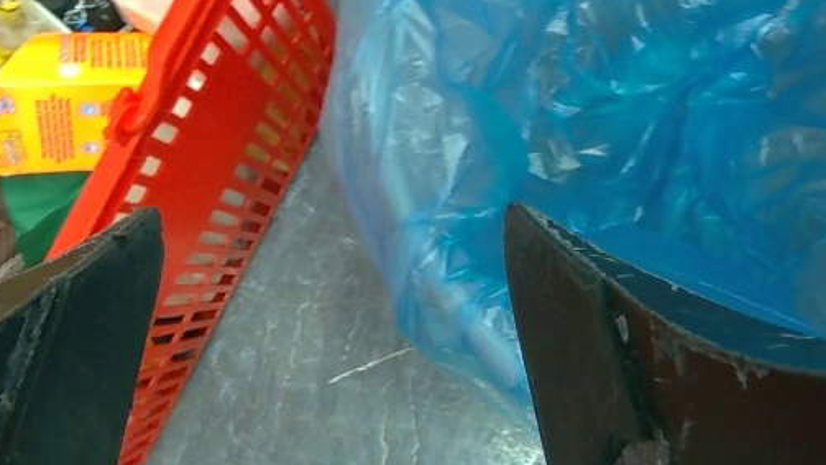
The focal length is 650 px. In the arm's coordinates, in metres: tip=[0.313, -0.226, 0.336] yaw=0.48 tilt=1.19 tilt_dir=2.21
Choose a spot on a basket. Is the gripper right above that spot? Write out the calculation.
Basket: at (215, 132)
Where the gripper would land: (392, 251)
Offset right in the picture ~ -0.134 m
Offset up in the picture ~ 0.085 m
Picture right, in the arm's axes = (cos(yaw), sin(yaw)) = (cos(0.48), sin(0.48)) = (0.887, 0.462)
Picture up, in the arm's axes = (-sin(yaw), cos(yaw)) = (-0.462, 0.887)
Move = offset right * picture right + offset up * picture up = -0.134 * (0.887, 0.462) + 0.085 * (-0.462, 0.887) = (-0.158, 0.013) m
Goal = tip + move = (0.313, -0.226) + (-0.158, 0.013) = (0.155, -0.213) m
Length of the move = sqrt((-0.158)**2 + 0.013**2) = 0.159 m
Lined up (within 0.02 m)? 0.159 >= 0.02, so no
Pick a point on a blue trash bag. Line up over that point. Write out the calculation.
Blue trash bag: at (595, 50)
Where the gripper would land: (392, 251)
Offset right in the picture ~ 0.067 m
Offset up in the picture ~ 0.095 m
Picture right, in the arm's axes = (cos(yaw), sin(yaw)) = (cos(0.48), sin(0.48)) = (0.887, 0.462)
Picture up, in the arm's axes = (-sin(yaw), cos(yaw)) = (-0.462, 0.887)
Move = offset right * picture right + offset up * picture up = 0.067 * (0.887, 0.462) + 0.095 * (-0.462, 0.887) = (0.016, 0.115) m
Goal = tip + move = (0.313, -0.226) + (0.016, 0.115) = (0.329, -0.111) m
Length of the move = sqrt(0.016**2 + 0.115**2) = 0.116 m
Lined up already (within 0.02 m)? 0.116 >= 0.02, so no
